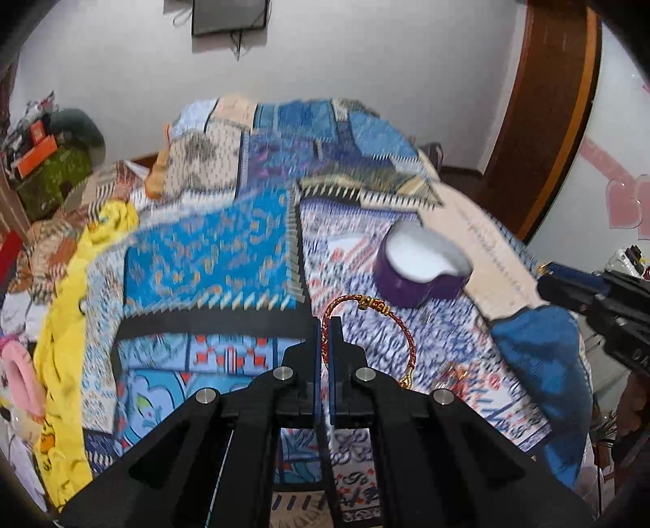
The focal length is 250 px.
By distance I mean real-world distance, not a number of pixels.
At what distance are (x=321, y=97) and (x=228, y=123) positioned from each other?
3.174 feet

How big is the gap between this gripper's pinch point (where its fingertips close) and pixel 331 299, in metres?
0.097

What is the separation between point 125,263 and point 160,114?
4.569 ft

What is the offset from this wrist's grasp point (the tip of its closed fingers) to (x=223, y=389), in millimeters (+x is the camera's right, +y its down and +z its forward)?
(-71, 54, 17)

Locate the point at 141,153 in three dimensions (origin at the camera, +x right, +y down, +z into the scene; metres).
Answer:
(-1.167, -0.690, 1.159)

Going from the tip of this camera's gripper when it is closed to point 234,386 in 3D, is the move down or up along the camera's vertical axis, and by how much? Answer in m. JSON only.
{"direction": "down", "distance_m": 0.053}

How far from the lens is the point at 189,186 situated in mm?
450

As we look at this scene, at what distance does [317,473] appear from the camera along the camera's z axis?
0.118 m

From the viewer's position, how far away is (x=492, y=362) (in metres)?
0.172

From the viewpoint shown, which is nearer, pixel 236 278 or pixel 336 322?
pixel 336 322

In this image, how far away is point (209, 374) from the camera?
5.93 inches

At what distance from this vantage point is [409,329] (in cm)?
20.2

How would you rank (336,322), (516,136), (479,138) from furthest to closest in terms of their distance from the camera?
1. (479,138)
2. (516,136)
3. (336,322)

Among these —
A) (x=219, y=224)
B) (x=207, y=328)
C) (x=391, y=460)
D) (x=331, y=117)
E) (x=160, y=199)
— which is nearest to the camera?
(x=391, y=460)

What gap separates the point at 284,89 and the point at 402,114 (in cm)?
81.4

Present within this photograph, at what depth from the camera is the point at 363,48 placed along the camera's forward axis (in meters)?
1.064

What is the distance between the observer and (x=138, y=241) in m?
0.248

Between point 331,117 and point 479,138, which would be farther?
point 479,138

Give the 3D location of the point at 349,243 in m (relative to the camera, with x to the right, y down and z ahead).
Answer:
(0.026, -0.020, 0.270)

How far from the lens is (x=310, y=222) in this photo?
280mm

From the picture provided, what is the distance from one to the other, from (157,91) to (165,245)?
55.52 inches

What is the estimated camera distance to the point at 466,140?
5.572 ft

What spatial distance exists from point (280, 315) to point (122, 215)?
0.527 meters

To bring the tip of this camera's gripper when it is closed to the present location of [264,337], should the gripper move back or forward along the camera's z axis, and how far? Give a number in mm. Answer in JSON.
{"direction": "forward", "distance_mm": 51}

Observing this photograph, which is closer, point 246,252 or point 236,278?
point 236,278

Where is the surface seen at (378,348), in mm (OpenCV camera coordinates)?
(42, 69, 187)

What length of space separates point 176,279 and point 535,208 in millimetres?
1413
